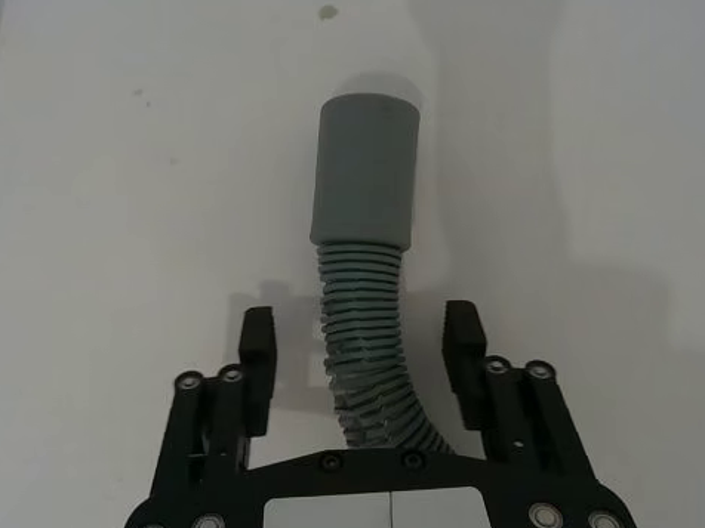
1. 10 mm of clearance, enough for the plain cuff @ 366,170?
No.
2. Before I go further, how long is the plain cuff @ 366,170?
36 mm.
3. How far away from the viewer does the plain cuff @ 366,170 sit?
139 mm.
